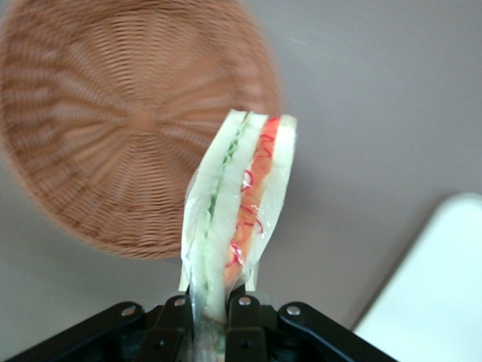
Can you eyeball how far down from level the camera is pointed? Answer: 76 degrees
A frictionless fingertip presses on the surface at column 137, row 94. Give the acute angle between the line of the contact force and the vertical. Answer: 3 degrees
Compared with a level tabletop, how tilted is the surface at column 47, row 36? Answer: 56 degrees
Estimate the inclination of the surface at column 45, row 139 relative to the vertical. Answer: 40 degrees
